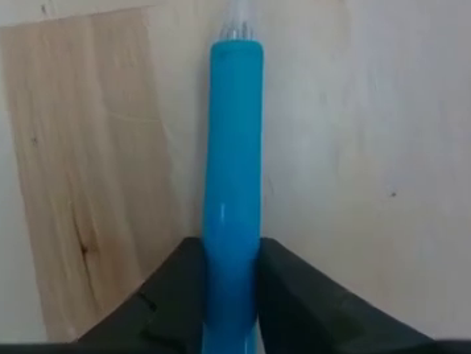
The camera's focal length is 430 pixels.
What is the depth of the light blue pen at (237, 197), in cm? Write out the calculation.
Physical size ≈ 1.2 cm
Edges: (205, 197), (259, 198)
Size in pixels = sqrt((259 - 205)^2 + (198 - 197)^2) = 54 px
Distance = focal length * physical size / size in pixels = 430 * 1.2 / 54 = 9.6 cm
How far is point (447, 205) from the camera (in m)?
0.107
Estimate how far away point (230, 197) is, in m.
0.094
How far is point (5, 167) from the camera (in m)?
0.099
